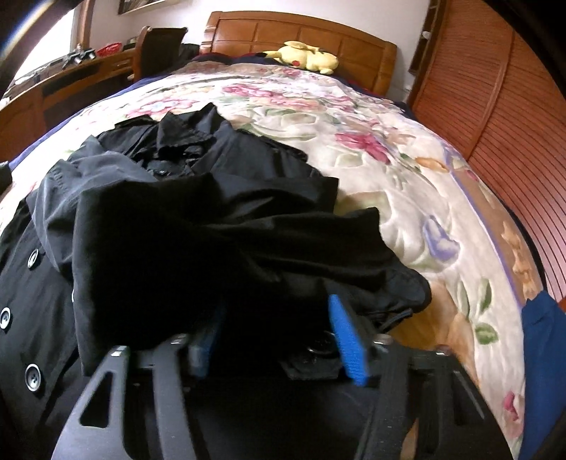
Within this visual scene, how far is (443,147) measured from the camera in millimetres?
453

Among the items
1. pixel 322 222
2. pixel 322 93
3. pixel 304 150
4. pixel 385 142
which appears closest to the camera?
pixel 322 222

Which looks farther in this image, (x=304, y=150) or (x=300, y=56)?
(x=300, y=56)

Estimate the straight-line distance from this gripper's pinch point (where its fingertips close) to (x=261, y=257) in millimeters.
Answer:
29

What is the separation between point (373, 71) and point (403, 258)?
158.0 cm

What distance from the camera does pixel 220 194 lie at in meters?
0.17

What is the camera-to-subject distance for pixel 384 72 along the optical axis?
1103mm

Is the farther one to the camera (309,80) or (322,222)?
(309,80)

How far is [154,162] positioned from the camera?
0.24 m

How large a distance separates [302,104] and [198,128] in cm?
43.5

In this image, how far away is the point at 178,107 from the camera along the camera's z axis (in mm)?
455

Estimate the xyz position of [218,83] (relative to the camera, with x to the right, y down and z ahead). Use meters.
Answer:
(-0.239, -0.603, 0.682)

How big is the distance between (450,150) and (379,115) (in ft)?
1.17

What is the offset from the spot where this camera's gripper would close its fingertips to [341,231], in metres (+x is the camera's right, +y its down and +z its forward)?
(0.045, -0.043, 0.037)

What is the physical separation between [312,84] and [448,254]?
1083 mm

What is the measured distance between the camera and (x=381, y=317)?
0.14 m

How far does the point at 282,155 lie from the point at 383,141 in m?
0.38

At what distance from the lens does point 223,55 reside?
105.4 centimetres

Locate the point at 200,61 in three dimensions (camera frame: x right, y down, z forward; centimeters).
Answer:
(-51.8, -115.3, 101.7)

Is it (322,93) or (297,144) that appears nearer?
(297,144)

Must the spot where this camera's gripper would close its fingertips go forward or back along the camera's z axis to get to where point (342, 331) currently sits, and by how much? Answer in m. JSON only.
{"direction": "back", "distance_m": 0.040}

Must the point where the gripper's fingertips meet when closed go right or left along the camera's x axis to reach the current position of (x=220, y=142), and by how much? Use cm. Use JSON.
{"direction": "left", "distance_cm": 8.3}

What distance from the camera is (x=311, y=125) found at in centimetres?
45.5

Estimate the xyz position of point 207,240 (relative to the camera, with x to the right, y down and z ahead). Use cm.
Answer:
(-3.4, 0.1, 10.1)

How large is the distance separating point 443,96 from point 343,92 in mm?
544

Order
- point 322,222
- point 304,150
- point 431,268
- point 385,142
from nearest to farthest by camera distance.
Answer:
point 322,222, point 431,268, point 304,150, point 385,142

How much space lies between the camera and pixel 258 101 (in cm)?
54.7
